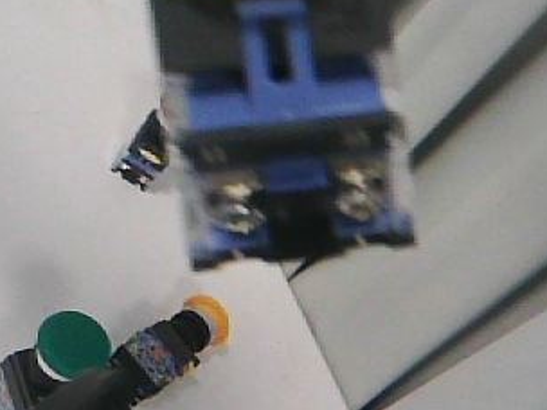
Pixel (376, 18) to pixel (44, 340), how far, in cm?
~38.1 cm

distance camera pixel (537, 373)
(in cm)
Its depth is about 52.7 cm.

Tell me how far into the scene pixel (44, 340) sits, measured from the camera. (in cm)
Somewhere near 46.0 cm.

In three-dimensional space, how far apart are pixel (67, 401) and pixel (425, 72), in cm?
Looks like 50.3 cm.

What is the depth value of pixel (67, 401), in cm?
It's about 10.3 cm away.

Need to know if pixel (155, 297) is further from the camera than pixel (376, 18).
yes

